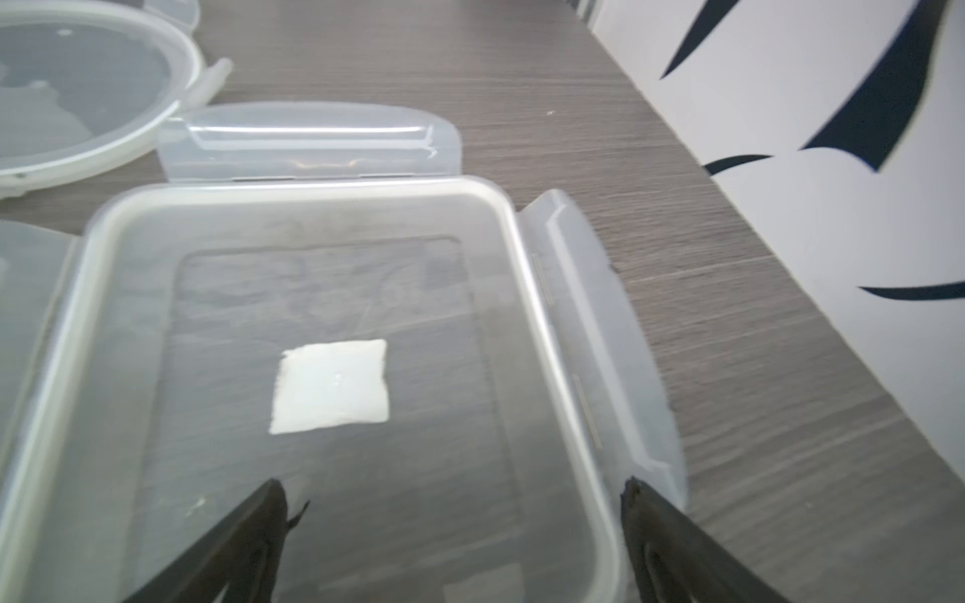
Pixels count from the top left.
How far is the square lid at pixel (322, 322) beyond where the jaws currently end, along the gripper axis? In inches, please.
Around 2.2 in
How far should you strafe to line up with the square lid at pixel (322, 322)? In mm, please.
Left: 60 mm
